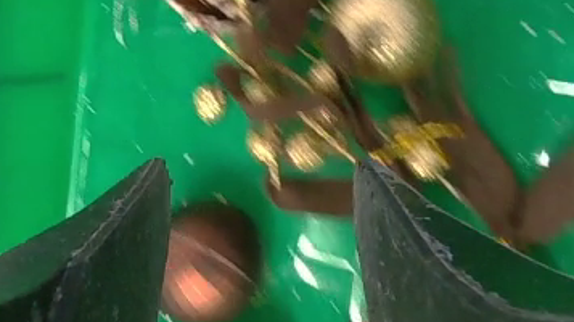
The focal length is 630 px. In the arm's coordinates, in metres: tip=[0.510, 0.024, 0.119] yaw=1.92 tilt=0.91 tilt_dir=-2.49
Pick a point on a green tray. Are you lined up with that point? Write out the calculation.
Green tray: at (31, 24)
Spot straight below the gripper: (342, 144)
Error right in the image: about -0.118 m
Error up in the image: about 0.046 m
Image right, in the arm's axes = (cos(yaw), sin(yaw)) = (cos(1.92), sin(1.92)) = (-0.342, 0.940)
Image up, in the arm's axes = (-sin(yaw), cos(yaw)) = (-0.940, -0.342)
Move = error right * image right + error up * image up = -0.118 * (-0.342, 0.940) + 0.046 * (-0.940, -0.342) = (-0.003, -0.127) m
New position = tip + move = (0.510, 0.024) + (-0.003, -0.127) = (0.507, -0.103) m
Distance to move = sqrt((-0.003)^2 + (-0.127)^2) = 0.127 m
Lined up (within 0.02 m)? 0.127 >= 0.02, so no
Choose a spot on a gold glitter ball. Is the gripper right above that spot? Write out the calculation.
Gold glitter ball: at (383, 24)
Spot straight below the gripper: (342, 144)
Error right in the image: about 0.018 m
Error up in the image: about 0.040 m
Image right, in the arm's axes = (cos(yaw), sin(yaw)) = (cos(1.92), sin(1.92)) = (-0.342, 0.940)
Image up, in the arm's axes = (-sin(yaw), cos(yaw)) = (-0.940, -0.342)
Move = error right * image right + error up * image up = 0.018 * (-0.342, 0.940) + 0.040 * (-0.940, -0.342) = (-0.044, 0.003) m
New position = tip + move = (0.510, 0.024) + (-0.044, 0.003) = (0.466, 0.027) m
Distance to move = sqrt((-0.044)^2 + 0.003^2) = 0.044 m
Lined up (within 0.02 m)? 0.044 >= 0.02, so no
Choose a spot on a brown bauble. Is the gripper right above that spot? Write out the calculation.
Brown bauble: at (213, 256)
Spot straight below the gripper: (342, 144)
Error right in the image: about -0.042 m
Error up in the image: about -0.039 m
Image right, in the arm's axes = (cos(yaw), sin(yaw)) = (cos(1.92), sin(1.92)) = (-0.342, 0.940)
Image up, in the arm's axes = (-sin(yaw), cos(yaw)) = (-0.940, -0.342)
Move = error right * image right + error up * image up = -0.042 * (-0.342, 0.940) + (-0.039) * (-0.940, -0.342) = (0.051, -0.026) m
New position = tip + move = (0.510, 0.024) + (0.051, -0.026) = (0.561, -0.002) m
Distance to move = sqrt(0.051^2 + (-0.026)^2) = 0.057 m
Lined up (within 0.02 m)? 0.057 >= 0.02, so no
